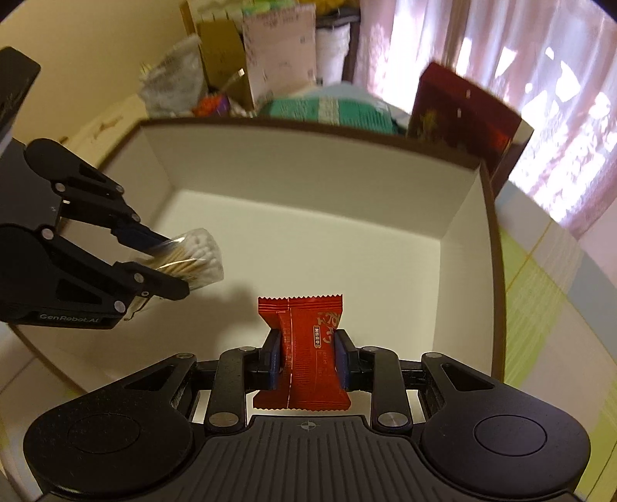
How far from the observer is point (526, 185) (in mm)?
991

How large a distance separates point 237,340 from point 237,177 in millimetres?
168

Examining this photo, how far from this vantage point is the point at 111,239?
25.9 cm

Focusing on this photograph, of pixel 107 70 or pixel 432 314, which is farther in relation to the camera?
pixel 107 70

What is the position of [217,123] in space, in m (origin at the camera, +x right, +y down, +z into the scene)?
(-0.082, -0.137, 0.243)

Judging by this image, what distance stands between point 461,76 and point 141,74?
3.359 feet

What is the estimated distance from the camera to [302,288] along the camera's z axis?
254 mm

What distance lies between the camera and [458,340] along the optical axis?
0.17 m

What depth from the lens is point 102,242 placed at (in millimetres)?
246

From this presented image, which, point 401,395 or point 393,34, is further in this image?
point 393,34

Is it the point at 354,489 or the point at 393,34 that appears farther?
the point at 393,34

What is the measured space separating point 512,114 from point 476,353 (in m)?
0.18

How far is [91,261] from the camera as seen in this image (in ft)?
0.36

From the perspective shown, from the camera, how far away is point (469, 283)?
0.570 feet

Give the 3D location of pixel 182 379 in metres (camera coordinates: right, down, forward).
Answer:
(-0.034, 0.031, 0.073)

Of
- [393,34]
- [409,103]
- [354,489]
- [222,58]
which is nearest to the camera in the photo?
[354,489]

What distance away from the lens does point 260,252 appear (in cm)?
27.6

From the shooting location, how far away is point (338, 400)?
0.11m

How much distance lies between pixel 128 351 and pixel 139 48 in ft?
5.17

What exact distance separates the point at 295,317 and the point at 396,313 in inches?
5.52

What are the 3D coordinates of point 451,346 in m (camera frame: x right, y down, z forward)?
(0.103, 0.055, 0.178)

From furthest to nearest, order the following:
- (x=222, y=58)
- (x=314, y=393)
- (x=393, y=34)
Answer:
(x=393, y=34), (x=222, y=58), (x=314, y=393)

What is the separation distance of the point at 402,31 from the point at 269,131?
1223mm
